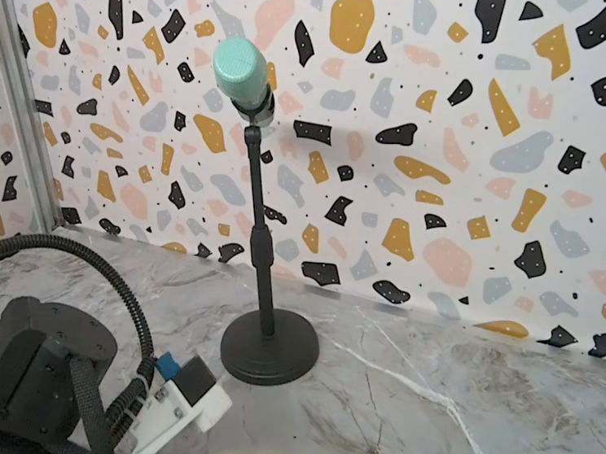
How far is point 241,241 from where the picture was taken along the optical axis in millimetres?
827

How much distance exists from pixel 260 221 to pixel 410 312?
0.260 meters

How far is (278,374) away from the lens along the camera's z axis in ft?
1.981

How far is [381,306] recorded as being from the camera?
74.9 centimetres

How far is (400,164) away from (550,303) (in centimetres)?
22.5

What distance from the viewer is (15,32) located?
836 mm

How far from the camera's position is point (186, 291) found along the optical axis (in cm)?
76.0

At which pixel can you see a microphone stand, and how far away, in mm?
[266,351], 632 mm

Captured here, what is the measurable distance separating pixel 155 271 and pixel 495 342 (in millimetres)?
471

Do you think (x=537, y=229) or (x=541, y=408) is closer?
(x=541, y=408)

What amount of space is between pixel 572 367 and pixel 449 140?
0.856ft

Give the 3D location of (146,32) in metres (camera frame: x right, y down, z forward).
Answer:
(-0.225, -0.259, 0.743)

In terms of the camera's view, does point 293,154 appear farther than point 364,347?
Yes

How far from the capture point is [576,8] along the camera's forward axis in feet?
1.778

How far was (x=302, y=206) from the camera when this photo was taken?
0.757 meters

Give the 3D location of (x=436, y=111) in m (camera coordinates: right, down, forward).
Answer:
(0.146, -0.125, 0.633)

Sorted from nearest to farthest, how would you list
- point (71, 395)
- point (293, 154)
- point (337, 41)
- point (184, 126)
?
point (71, 395)
point (337, 41)
point (293, 154)
point (184, 126)

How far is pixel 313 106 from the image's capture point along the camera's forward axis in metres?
0.692
